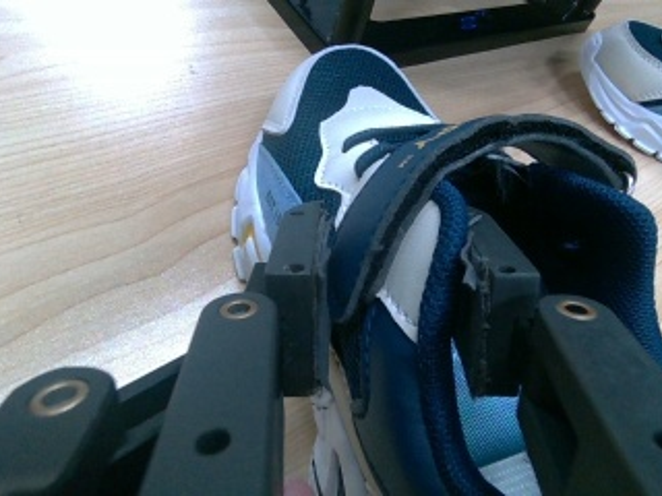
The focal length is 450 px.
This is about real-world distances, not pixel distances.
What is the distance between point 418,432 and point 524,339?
0.023 metres

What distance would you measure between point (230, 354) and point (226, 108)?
0.575ft

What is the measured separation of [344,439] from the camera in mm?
101

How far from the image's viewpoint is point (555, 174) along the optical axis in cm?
9.8

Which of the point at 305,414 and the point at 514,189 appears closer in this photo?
the point at 514,189

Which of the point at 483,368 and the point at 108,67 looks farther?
the point at 108,67

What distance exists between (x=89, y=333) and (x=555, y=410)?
0.138 meters

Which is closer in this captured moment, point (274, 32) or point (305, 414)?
point (305, 414)

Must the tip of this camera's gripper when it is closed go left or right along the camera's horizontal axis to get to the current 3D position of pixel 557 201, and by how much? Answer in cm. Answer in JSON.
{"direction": "right", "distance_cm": 4.2}

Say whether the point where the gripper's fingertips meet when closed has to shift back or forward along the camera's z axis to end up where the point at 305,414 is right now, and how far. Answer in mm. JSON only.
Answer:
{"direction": "forward", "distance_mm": 42}

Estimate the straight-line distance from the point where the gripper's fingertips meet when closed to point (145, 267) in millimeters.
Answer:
96

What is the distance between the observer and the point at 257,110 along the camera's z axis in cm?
22.0

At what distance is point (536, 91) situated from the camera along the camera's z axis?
0.960 feet

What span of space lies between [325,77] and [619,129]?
219 mm

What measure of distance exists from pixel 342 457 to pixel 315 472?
1.06 inches

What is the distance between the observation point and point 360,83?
0.578 feet

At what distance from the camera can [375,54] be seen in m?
0.187

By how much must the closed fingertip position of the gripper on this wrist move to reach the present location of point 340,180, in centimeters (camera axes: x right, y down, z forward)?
(-0.8, -1.4, 1.6)

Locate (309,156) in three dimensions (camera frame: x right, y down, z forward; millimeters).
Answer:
(-7, -29, 141)

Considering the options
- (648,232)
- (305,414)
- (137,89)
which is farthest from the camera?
(137,89)

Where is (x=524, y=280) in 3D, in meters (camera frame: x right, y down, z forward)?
(0.032, 0.005, 0.072)

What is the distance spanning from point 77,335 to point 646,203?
295 millimetres

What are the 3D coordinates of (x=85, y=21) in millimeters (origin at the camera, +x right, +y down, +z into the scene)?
(-120, -112, 226)

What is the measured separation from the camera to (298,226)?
3.84 inches

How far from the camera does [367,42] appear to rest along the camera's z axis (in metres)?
0.254

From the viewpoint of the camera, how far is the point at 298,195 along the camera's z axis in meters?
0.131

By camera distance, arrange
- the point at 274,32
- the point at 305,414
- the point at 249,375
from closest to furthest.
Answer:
the point at 249,375
the point at 305,414
the point at 274,32
